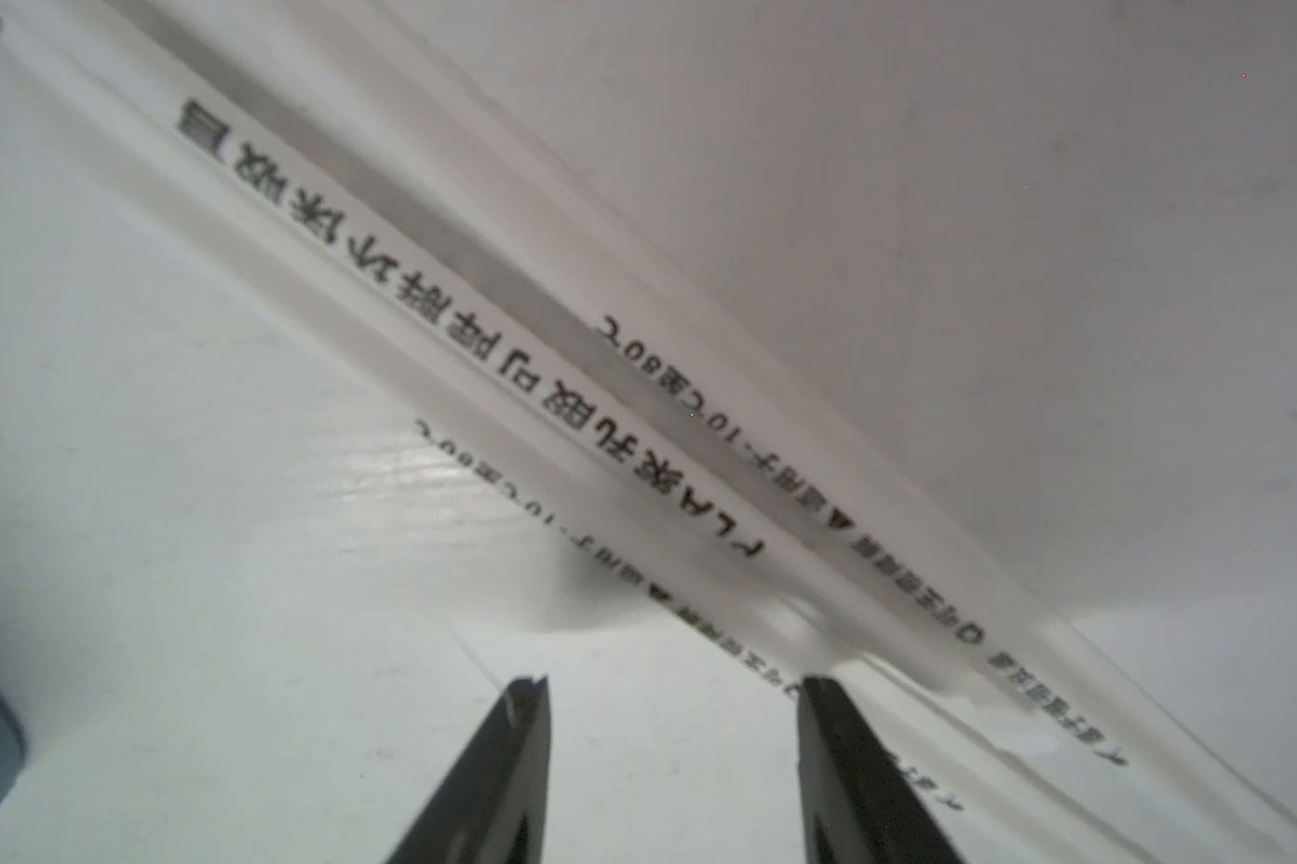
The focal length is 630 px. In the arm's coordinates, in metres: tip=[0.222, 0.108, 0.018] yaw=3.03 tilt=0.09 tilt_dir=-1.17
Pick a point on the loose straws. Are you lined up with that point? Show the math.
Loose straws: pixel (439, 306)
Spot straight below the gripper: (661, 648)
Error right in the picture ≈ -0.030 m
Error up in the picture ≈ 0.056 m
Picture right, in the arm's axes = (cos(yaw), sin(yaw)) = (cos(3.03), sin(3.03)) = (-0.994, 0.111)
Picture up, in the arm's axes = (-sin(yaw), cos(yaw)) = (-0.111, -0.994)
Move = error right × picture right + error up × picture up = -0.030 × (-0.994, 0.111) + 0.056 × (-0.111, -0.994) = (0.024, -0.059) m
Goal = tip + move = (0.222, 0.108) + (0.024, -0.059) = (0.246, 0.049) m
Length of the move = √(0.024² + (-0.059)²) = 0.064 m
Lined up (within 0.02 m)? 0.064 ≥ 0.02, so no
